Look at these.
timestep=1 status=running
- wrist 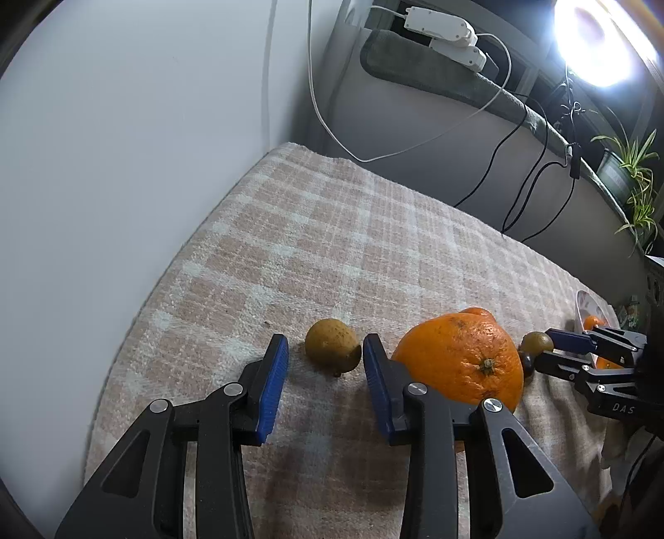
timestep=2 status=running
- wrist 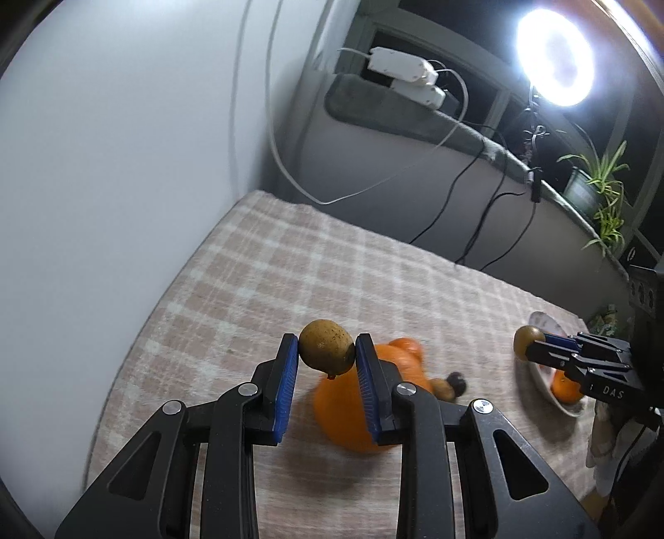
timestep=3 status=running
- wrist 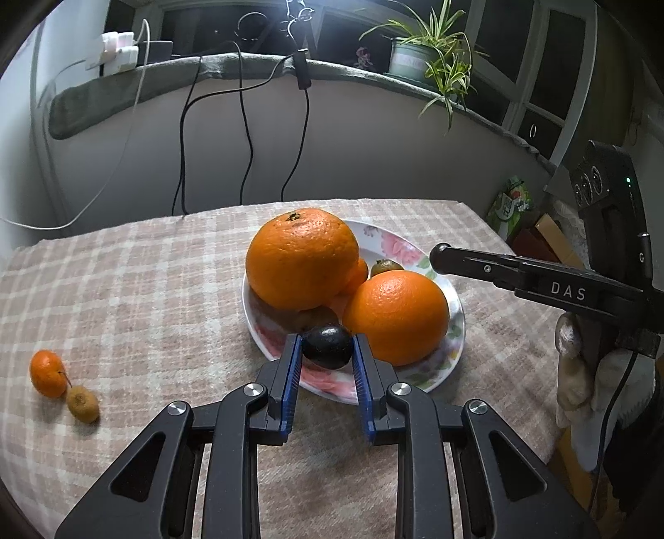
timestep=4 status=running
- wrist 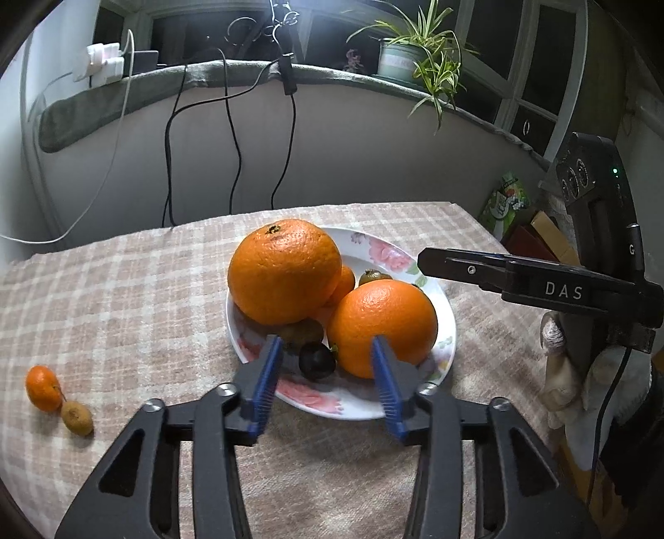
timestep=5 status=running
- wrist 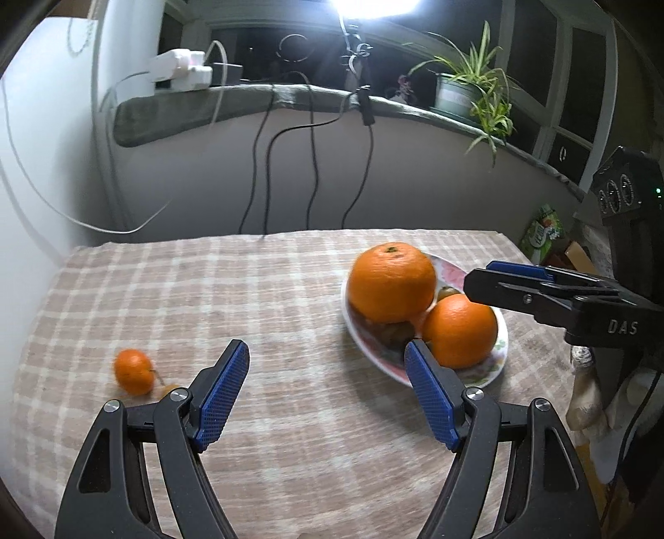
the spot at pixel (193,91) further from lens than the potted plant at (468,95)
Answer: No.
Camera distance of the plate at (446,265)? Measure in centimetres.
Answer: 28.7 cm.
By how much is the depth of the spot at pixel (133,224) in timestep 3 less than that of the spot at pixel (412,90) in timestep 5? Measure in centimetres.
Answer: 67.9 cm.
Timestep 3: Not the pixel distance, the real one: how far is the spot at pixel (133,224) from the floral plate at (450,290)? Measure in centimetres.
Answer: 35.9 cm.
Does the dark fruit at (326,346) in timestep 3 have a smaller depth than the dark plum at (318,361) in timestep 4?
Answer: Yes.
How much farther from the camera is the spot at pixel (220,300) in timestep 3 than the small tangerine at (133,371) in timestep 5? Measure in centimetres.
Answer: 6.1 cm.
